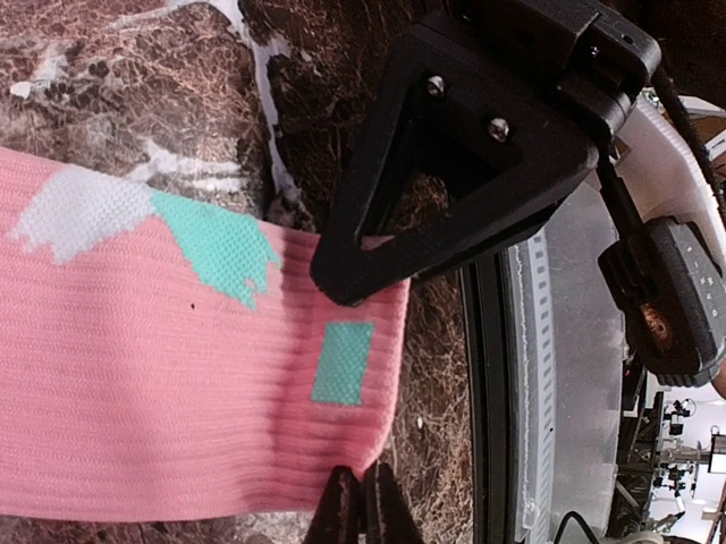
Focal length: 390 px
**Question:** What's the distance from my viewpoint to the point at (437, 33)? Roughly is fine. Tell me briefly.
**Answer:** It's roughly 0.10 m from the lens.

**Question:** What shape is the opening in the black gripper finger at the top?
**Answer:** Roughly triangular

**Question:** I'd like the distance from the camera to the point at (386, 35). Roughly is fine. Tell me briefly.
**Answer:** About 0.16 m from the camera.

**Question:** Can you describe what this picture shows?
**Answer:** A black gripper is at the edge of a pink ribbed fabric item with white and teal patches, lying on a brown marbled surface, with a translucent plastic bin and part of a room off to the right.

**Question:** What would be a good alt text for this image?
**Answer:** Black robotic gripper at the edge of pink ribbed fabric on a marbled surface.

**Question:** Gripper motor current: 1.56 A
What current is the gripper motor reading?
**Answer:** 1.56 A

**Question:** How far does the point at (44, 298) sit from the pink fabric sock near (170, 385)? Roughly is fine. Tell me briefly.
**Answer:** Straight line: 0.04 m.

